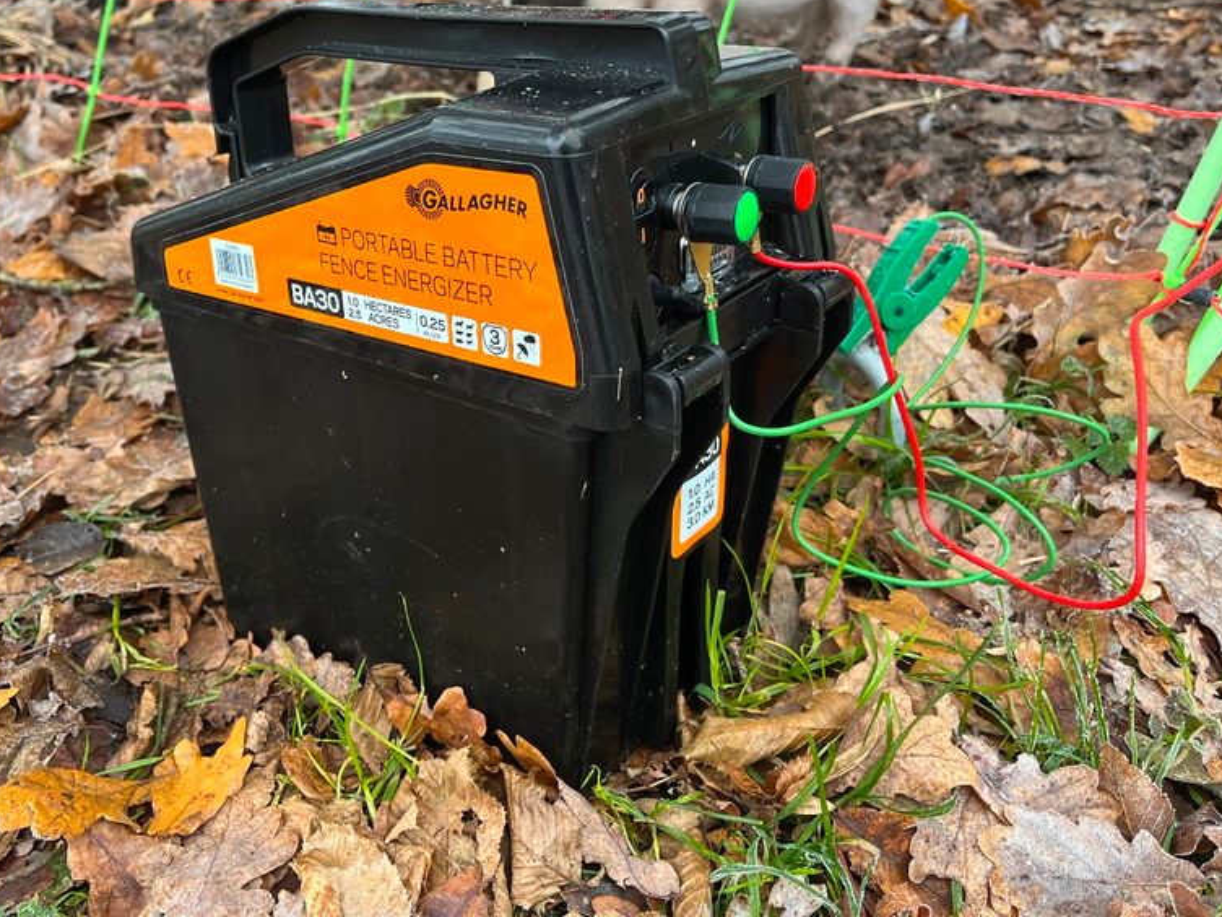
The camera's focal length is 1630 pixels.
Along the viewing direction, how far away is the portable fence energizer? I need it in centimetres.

61.2 cm

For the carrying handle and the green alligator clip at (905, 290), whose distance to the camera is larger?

The green alligator clip

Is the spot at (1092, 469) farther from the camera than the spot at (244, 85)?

Yes

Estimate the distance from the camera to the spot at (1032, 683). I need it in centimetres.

73.4 cm

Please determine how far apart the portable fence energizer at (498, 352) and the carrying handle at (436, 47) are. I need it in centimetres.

13.3 cm

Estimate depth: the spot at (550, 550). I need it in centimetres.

64.0 cm

